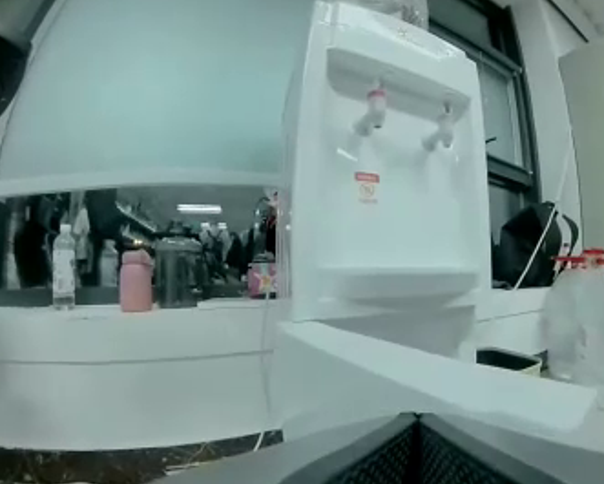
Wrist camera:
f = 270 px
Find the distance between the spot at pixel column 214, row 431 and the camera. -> Around 56.1 cm.
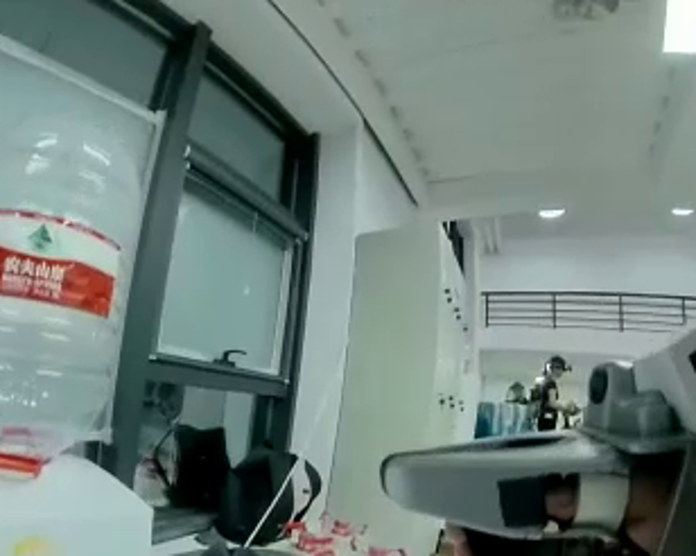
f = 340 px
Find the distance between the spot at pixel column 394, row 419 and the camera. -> Around 137.1 cm.
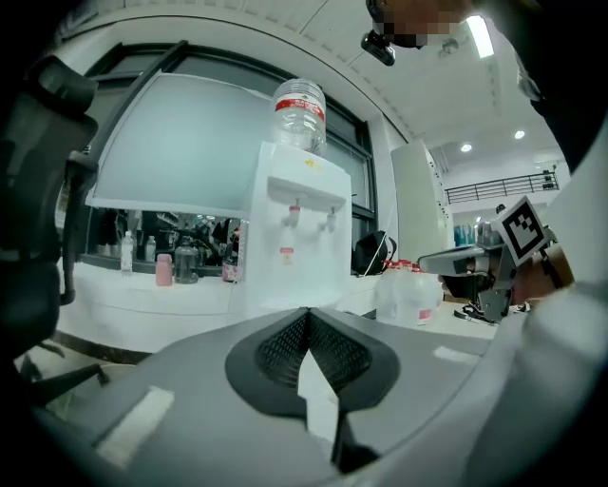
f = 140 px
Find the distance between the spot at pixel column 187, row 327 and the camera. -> Around 43.3 cm.
